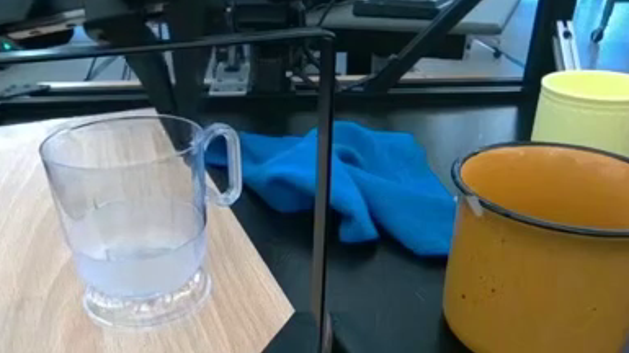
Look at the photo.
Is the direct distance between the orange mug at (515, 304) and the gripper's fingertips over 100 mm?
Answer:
Yes
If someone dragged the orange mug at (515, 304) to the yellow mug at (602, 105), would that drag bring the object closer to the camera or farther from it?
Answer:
Farther
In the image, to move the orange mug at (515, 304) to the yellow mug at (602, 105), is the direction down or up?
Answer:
Up
